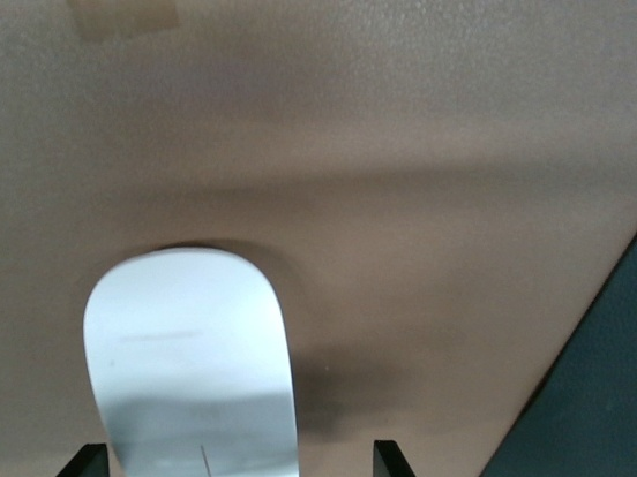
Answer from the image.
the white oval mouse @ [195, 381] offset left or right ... Left 0.013 m.
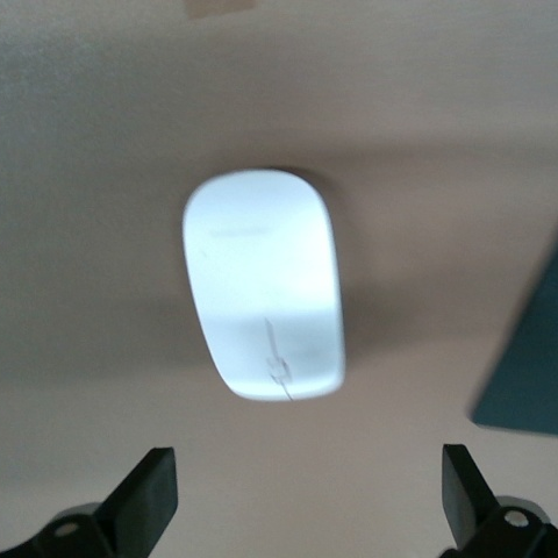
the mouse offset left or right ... Left 0.022 m.
